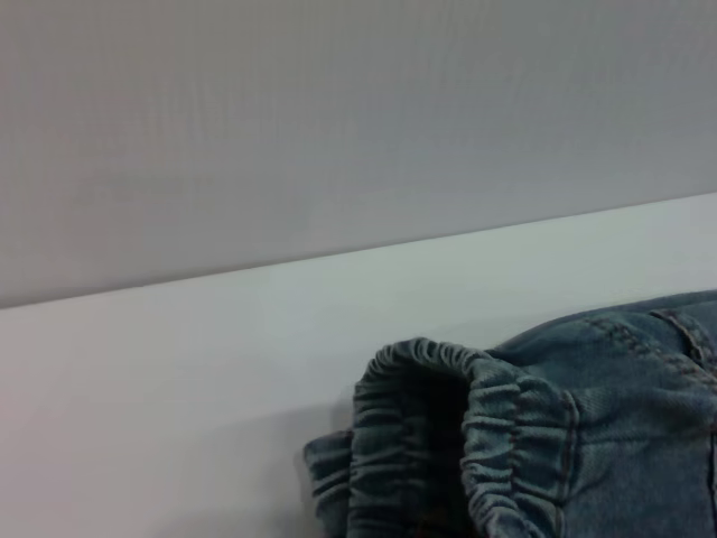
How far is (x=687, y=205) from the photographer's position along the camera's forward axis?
406 mm

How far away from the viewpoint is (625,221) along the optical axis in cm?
39.1

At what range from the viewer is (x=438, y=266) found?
14.01 inches

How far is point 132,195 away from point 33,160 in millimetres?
41

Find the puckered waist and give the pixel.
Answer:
(447, 426)

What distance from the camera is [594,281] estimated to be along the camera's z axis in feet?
1.173

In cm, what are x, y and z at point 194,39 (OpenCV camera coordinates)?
(-5.7, -8.5, 25.0)

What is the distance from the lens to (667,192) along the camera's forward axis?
15.58 inches

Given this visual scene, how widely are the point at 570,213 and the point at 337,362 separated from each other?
16.8cm

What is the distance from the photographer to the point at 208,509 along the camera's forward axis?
257 mm

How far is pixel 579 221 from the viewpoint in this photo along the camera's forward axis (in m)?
0.388

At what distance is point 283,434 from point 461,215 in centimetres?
15.0

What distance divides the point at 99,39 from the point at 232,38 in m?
0.046

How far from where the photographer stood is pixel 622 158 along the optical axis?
36.2 cm

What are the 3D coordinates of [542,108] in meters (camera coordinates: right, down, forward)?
(0.089, -0.077, 0.319)
